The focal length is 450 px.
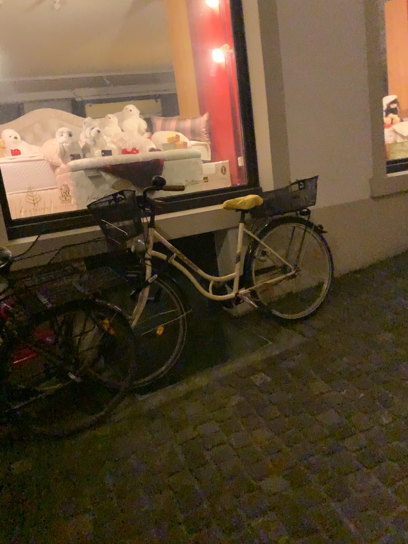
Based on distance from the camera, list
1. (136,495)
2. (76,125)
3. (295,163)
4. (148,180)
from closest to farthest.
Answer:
(136,495)
(76,125)
(148,180)
(295,163)

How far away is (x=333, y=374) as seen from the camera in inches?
94.3

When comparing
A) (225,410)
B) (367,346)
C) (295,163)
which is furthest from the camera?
(295,163)

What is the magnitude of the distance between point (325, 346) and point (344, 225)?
4.36 feet

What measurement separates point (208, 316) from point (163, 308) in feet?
1.40

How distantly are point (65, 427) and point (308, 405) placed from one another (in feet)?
3.91

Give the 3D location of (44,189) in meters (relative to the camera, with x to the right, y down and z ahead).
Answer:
(-0.99, -0.48, 2.81)

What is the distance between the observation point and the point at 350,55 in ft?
11.3

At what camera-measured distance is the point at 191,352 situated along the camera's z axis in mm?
2906

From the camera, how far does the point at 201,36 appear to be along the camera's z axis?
3.69m

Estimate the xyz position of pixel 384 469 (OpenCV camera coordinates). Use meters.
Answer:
(0.70, 0.78, 1.73)

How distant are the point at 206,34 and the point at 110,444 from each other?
318cm

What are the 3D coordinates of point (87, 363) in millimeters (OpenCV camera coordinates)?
(-571, 480, 2217)

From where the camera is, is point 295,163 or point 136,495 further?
point 295,163

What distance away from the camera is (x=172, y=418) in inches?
88.0

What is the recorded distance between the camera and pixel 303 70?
10.8 ft

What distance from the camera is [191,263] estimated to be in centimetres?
306

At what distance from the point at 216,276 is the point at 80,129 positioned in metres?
1.33

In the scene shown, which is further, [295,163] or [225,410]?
[295,163]

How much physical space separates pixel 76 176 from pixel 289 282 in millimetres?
1588

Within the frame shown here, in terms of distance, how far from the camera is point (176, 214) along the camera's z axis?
117 inches

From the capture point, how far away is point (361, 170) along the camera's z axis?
12.1 ft

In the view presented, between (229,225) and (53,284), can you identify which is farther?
(229,225)
